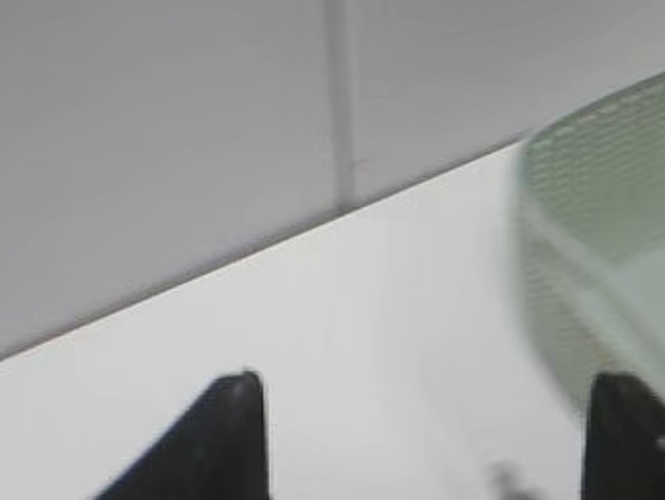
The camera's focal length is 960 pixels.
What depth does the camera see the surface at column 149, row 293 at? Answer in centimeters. 38.9
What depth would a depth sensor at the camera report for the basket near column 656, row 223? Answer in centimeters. 41.0
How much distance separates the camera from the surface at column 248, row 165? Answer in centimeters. 38.4
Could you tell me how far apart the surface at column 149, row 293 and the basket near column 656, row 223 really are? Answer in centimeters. 21.6
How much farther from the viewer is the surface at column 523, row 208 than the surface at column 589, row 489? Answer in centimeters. 19.3
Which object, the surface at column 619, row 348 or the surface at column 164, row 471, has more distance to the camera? surface at column 619, row 348
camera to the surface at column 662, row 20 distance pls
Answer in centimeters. 47.6
